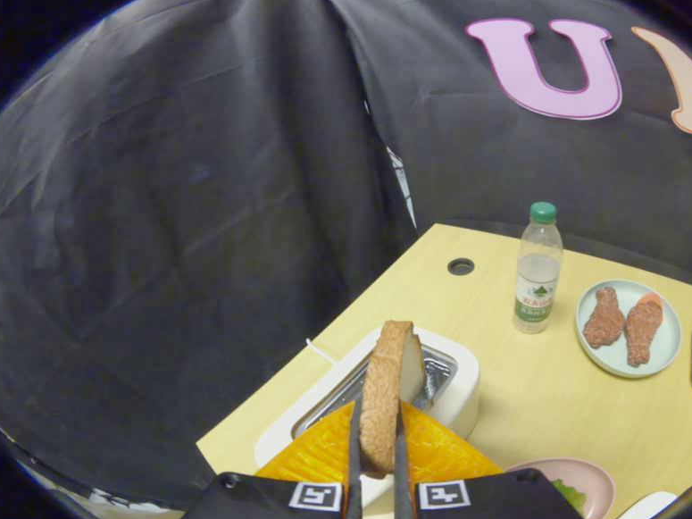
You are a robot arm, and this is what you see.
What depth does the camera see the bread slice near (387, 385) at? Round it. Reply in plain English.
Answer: I'd say 11 cm.
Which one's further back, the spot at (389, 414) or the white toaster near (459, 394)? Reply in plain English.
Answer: The farther one is the white toaster near (459, 394).
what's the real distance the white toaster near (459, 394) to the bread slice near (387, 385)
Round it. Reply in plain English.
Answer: Just about 12 cm.
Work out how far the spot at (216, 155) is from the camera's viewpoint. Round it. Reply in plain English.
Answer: Approximately 51 cm.
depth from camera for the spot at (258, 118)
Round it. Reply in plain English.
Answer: Maybe 52 cm.
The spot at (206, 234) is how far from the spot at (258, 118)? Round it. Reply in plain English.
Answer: Around 29 cm.
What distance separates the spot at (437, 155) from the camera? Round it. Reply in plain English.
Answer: Looks like 63 cm.
